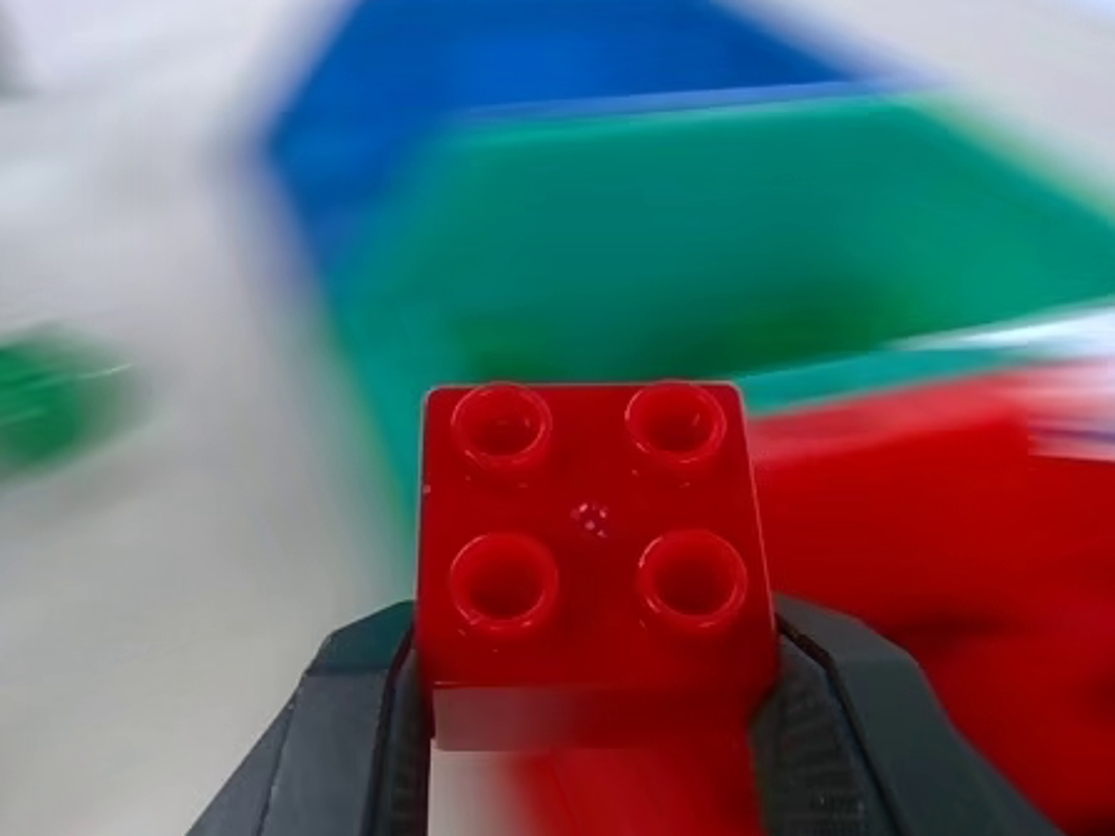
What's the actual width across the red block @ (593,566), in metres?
It's about 0.031 metres across.

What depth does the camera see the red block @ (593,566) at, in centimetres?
I'd say 8.9 centimetres.

